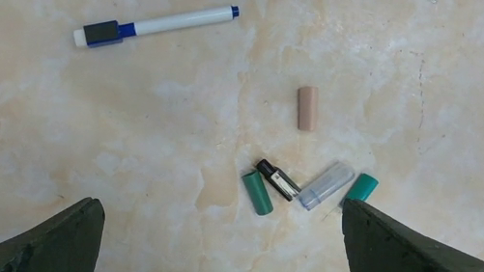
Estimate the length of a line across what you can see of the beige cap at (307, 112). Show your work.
Physical size ≈ 3.1 cm
Endpoints: (307, 86), (307, 130)
Size in pixels = 130 − 86 = 44 px
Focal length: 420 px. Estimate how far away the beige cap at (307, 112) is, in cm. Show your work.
Depth = focal length × physical size / size in pixels = 420 × 3.1 / 44 = 29.6 cm
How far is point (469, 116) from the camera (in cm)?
30.4
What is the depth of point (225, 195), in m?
0.298
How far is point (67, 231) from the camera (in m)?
0.116
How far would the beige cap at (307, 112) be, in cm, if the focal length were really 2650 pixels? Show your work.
Depth = focal length × physical size / size in pixels = 2650 × 3.1 / 44 = 186.7 cm
